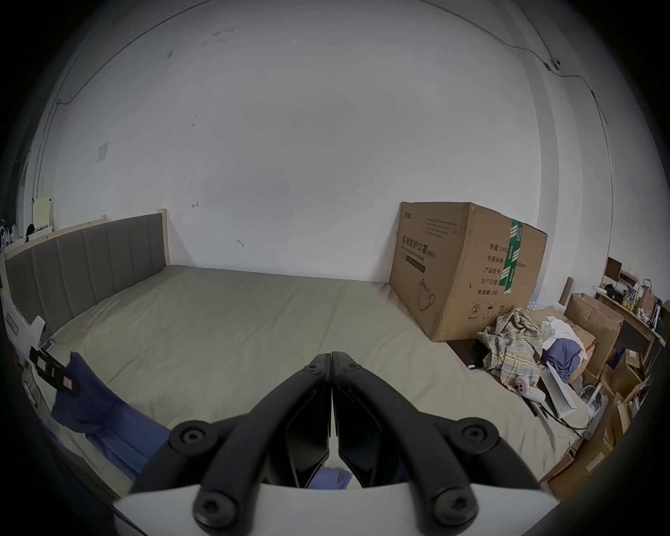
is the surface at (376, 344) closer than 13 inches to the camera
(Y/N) N.
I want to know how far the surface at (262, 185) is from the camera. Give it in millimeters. 1006 millimeters.
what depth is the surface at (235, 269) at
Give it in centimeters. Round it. 115 centimeters.
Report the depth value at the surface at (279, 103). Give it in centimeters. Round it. 85 centimeters.
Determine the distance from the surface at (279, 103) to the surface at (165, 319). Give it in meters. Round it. 1.22 meters.
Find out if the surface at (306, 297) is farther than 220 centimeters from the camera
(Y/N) N.
